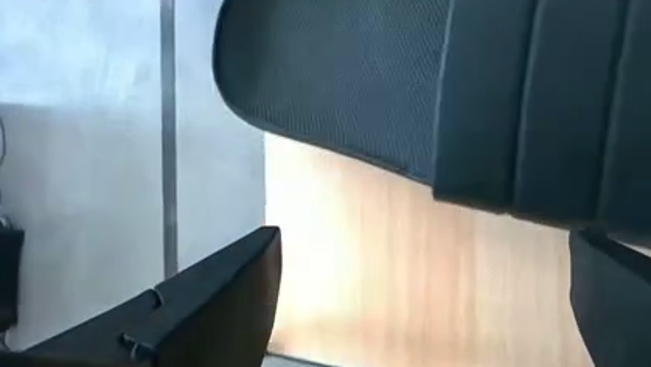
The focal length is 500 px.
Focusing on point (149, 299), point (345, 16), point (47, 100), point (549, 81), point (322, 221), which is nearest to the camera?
point (149, 299)

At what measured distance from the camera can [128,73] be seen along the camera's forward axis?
2.015m

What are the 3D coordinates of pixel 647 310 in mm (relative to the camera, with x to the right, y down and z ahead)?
(49, 20, 72)

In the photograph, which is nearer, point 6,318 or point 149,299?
point 149,299

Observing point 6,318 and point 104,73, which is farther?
point 6,318

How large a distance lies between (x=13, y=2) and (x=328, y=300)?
2787 mm

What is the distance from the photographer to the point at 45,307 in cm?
239.2

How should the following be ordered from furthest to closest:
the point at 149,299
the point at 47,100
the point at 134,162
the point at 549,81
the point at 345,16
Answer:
the point at 47,100 > the point at 134,162 > the point at 345,16 > the point at 549,81 > the point at 149,299

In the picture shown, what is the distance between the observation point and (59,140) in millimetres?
2285

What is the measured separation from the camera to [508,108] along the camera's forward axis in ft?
0.429

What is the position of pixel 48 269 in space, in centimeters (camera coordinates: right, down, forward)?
(-119.7, 37.4, 236.5)

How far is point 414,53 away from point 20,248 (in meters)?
2.623

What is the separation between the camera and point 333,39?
192 millimetres

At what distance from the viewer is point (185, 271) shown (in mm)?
85

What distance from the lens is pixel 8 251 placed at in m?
2.336

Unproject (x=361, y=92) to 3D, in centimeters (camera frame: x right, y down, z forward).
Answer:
(1.4, -3.4, 18.6)

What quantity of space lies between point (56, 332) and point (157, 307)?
8.599ft

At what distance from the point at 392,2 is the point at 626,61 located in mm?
84

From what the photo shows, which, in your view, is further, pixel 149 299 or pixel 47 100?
pixel 47 100

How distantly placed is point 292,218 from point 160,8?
6.099 feet

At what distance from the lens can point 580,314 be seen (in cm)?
9.3

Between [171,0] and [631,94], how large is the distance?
6.411 ft

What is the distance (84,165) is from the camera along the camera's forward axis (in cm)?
219.0
